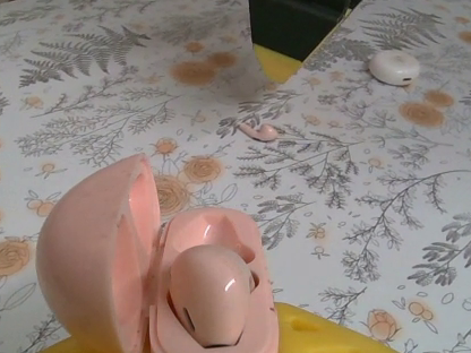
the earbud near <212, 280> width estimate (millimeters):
13
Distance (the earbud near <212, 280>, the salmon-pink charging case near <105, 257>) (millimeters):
16
